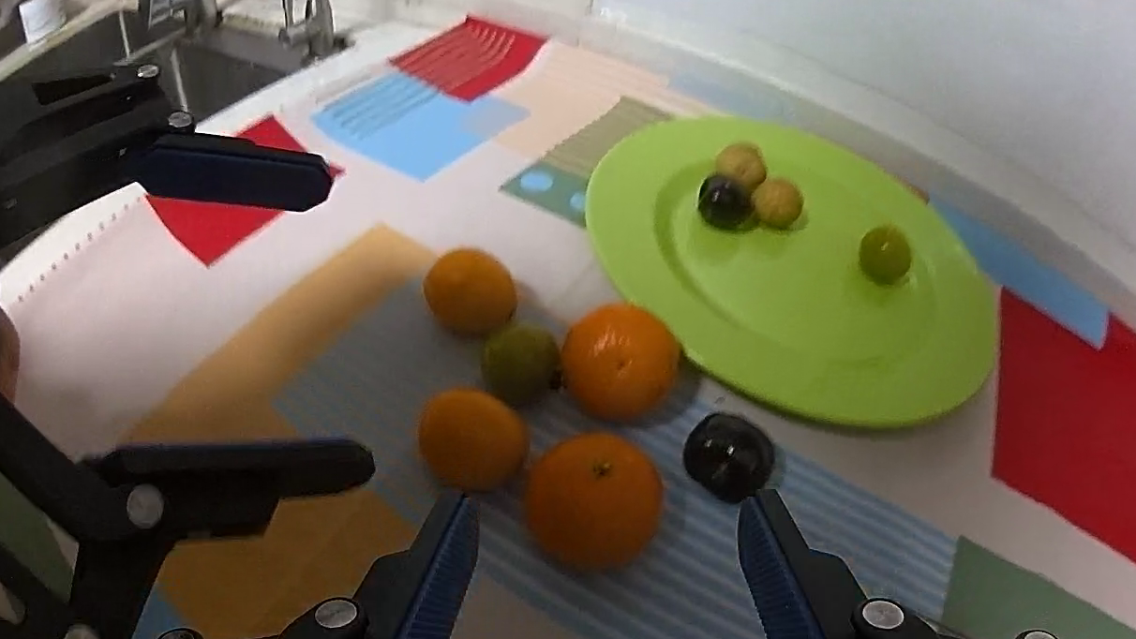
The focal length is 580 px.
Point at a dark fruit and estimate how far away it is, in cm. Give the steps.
Pixel: (727, 453)
Edges: (705, 488), (753, 424)
Size in pixels = √((753 − 705)² + (488 − 424)²) = 80 px
True size ≈ 2.7 cm
Depth = focal length × true size / size in pixels = 580 × 2.7 / 80 = 19.6 cm
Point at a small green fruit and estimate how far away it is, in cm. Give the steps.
Pixel: (518, 359)
Edges: (481, 364), (559, 364)
Size in pixels = 559 − 481 = 78 px
True size ≈ 2.8 cm
Depth = focal length × true size / size in pixels = 580 × 2.8 / 78 = 20.8 cm
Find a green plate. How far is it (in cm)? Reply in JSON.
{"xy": [779, 313], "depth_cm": 25.4}
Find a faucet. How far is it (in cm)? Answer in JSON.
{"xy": [190, 0], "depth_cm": 44.7}
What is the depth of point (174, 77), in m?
0.505
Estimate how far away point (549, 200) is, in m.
0.289
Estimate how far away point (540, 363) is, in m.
0.197
